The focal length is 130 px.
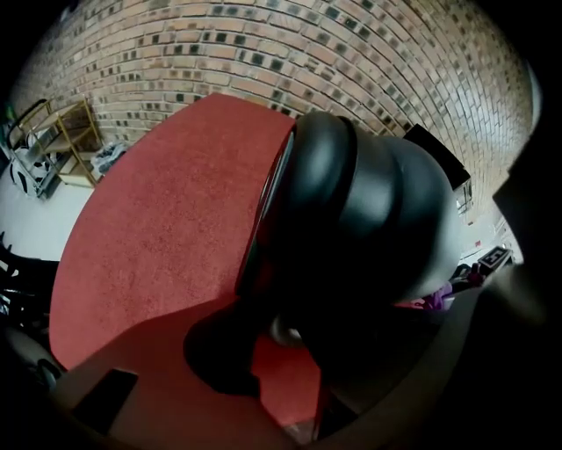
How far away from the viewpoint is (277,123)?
279 millimetres

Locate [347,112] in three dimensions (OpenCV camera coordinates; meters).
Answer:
(0.329, -0.503, 0.473)

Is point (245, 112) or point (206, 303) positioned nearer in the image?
point (206, 303)

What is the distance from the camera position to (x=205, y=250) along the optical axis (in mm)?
109

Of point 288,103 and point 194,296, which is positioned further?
point 288,103

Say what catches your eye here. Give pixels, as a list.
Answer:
- kettle [368,202]

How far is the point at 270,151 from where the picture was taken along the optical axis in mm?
210

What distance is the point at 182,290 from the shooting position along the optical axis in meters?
0.088

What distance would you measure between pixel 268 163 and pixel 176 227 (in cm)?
15.1

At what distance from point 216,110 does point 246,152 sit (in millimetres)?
162

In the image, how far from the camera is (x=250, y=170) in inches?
6.78

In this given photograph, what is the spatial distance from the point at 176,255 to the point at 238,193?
9.1 cm

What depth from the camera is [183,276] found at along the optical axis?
9.3cm

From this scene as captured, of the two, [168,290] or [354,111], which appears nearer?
[168,290]

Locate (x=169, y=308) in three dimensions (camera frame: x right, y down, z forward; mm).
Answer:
(-85, 70, 77)

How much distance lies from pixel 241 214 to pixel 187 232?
56 mm

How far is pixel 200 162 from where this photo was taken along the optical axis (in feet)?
0.490

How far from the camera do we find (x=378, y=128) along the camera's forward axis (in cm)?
49.7
